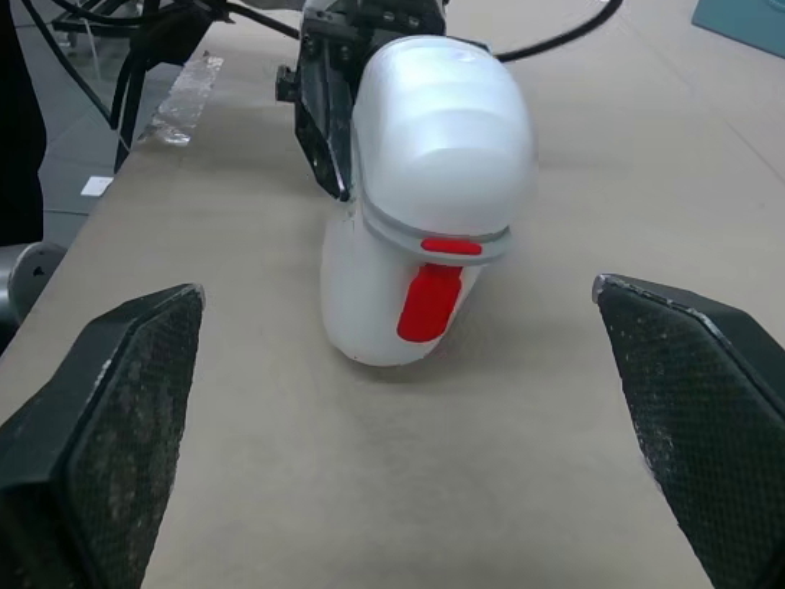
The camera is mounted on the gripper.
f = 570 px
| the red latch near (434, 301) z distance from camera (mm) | 161 |
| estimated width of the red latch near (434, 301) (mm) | 14 |
